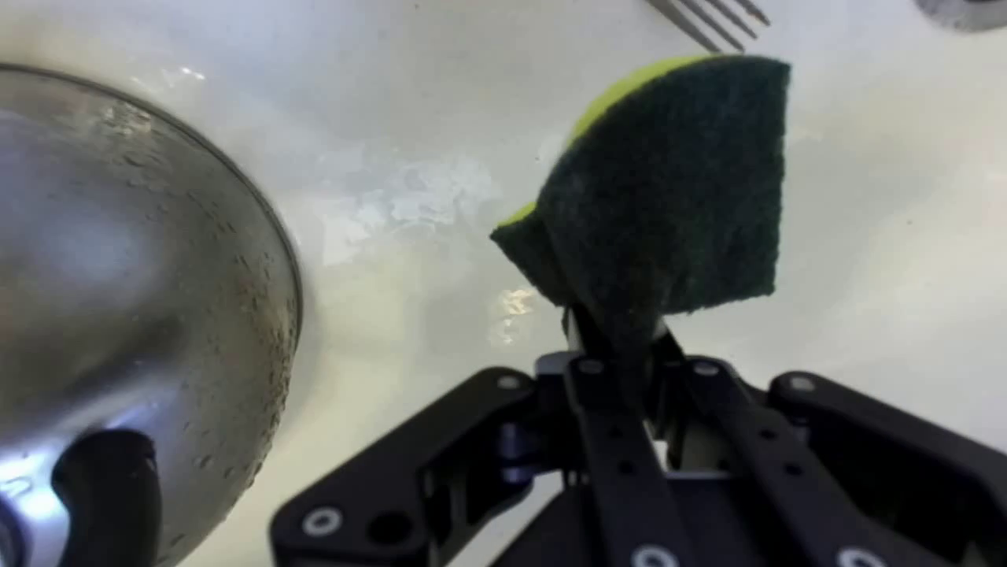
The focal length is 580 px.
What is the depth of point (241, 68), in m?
0.223
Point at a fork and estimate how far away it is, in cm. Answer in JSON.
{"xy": [683, 26], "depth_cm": 24.1}
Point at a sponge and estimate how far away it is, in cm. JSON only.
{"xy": [645, 239], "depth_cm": 13.0}
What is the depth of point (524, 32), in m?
0.233
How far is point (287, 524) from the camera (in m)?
0.082
